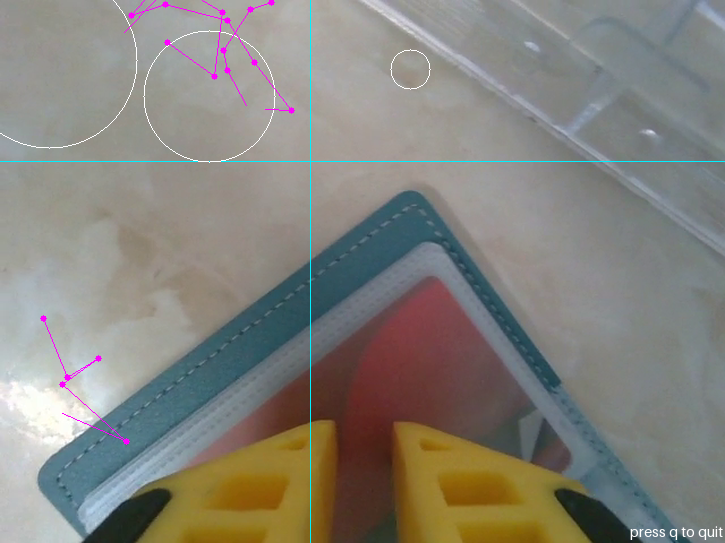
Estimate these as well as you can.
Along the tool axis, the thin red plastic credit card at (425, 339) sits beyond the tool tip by 1.8 centimetres.
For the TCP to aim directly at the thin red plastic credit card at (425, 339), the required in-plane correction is 1.4 centimetres right and 1.5 centimetres up.
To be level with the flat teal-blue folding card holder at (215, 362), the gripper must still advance 1.4 centimetres.
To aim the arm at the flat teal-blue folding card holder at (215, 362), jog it 3.4 centimetres left and 1.0 centimetres up.
